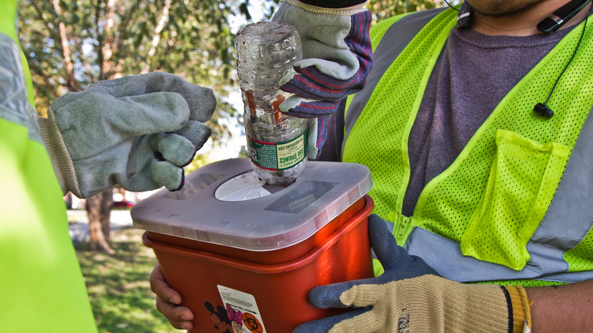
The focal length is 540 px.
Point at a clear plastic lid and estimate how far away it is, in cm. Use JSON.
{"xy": [253, 205], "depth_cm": 59.3}
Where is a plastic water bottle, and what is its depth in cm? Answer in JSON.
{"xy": [265, 100], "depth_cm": 63.6}
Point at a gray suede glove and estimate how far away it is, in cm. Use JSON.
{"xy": [127, 133], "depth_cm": 52.1}
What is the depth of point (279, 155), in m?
0.595
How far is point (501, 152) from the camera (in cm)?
60.5
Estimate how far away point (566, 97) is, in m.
0.590
